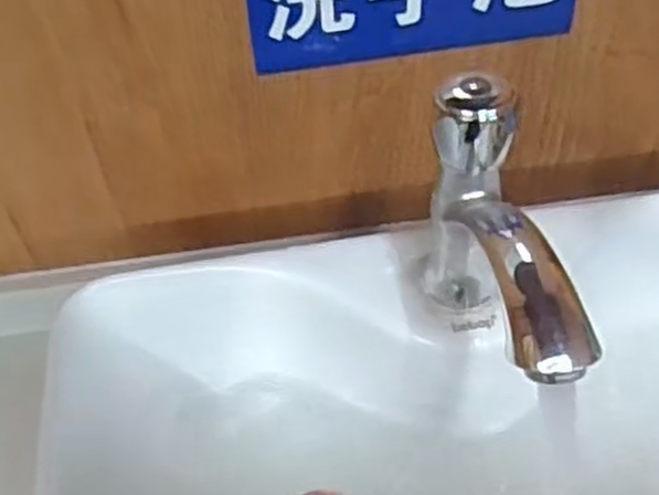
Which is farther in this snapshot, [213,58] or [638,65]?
[638,65]

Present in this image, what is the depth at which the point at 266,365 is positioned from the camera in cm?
52.2

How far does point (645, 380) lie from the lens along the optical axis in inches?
20.06

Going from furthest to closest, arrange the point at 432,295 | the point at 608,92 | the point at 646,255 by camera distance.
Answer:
the point at 608,92 → the point at 646,255 → the point at 432,295

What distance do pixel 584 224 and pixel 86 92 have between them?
0.322m

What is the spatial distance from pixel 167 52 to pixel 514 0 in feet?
0.695

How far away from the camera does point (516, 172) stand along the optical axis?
2.013 ft

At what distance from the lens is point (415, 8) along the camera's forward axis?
49.8cm

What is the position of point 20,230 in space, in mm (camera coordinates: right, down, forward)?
(-223, -12, 582)

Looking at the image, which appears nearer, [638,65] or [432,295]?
[432,295]

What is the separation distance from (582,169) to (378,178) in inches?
6.11

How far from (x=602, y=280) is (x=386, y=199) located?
16.7 centimetres

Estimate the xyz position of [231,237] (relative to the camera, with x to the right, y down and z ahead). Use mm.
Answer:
(-75, -8, 622)

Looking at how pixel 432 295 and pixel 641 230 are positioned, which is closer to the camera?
pixel 432 295

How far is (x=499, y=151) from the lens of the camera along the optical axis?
383 millimetres

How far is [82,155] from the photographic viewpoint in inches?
21.39

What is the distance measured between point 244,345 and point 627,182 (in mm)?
325

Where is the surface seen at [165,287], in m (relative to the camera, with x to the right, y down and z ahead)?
(-0.101, 0.025, 0.497)

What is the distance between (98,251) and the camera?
0.609 metres

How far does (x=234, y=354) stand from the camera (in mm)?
518

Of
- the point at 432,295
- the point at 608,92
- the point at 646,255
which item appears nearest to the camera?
the point at 432,295

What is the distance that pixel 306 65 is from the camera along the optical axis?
20.35 inches

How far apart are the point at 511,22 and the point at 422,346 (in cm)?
21.1
